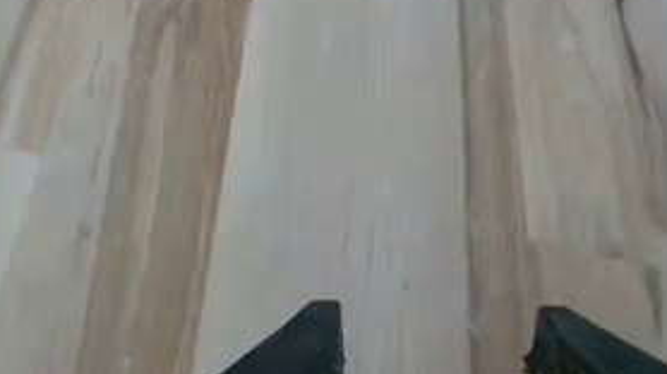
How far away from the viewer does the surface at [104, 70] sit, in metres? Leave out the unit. 0.212
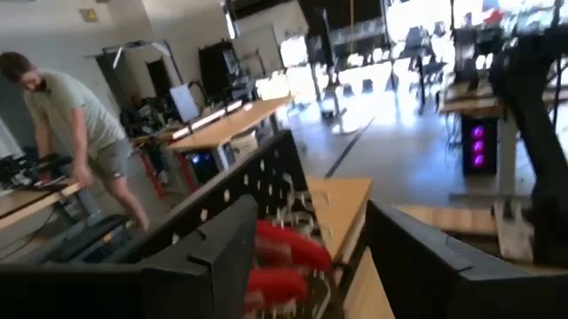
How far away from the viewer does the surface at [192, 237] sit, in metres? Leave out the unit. 0.072
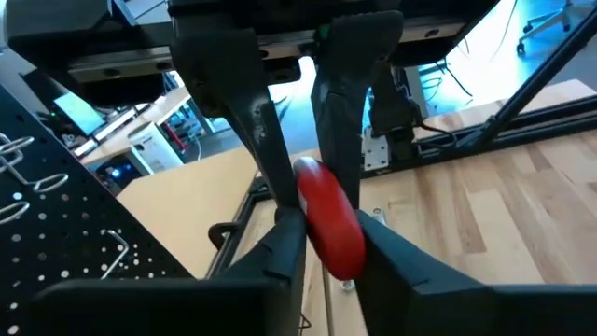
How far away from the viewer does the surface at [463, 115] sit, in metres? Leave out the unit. 0.666
